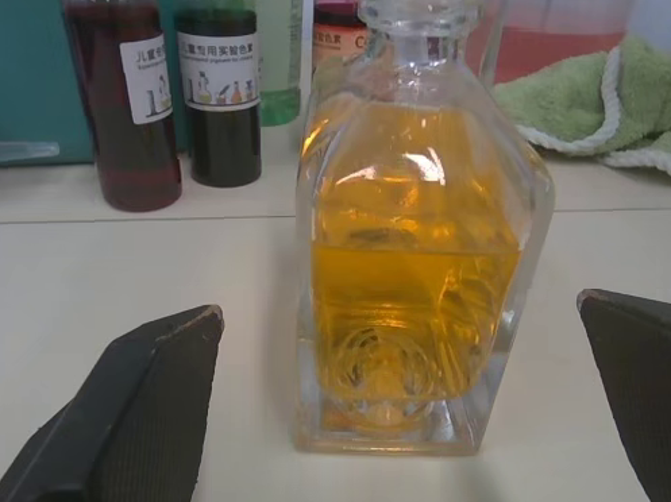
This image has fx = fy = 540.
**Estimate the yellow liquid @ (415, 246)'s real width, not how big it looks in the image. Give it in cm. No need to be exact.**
4 centimeters

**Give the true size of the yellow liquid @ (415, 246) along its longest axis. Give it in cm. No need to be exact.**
7 centimeters

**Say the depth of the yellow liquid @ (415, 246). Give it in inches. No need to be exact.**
4 inches

